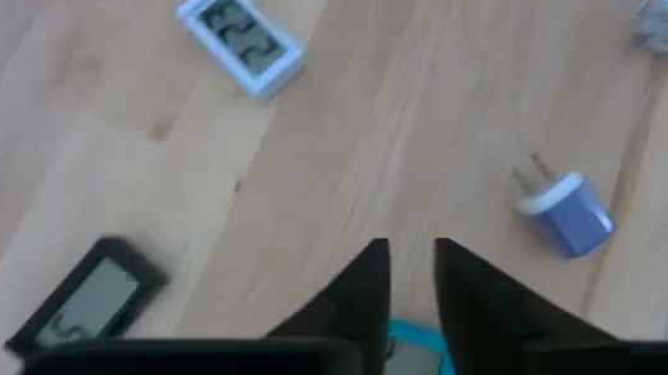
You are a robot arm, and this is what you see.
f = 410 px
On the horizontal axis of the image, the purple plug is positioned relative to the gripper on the right.
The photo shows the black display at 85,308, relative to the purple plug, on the left.
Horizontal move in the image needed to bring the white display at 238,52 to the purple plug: right.
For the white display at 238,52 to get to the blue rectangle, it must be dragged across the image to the right.
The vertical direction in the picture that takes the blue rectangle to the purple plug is up.
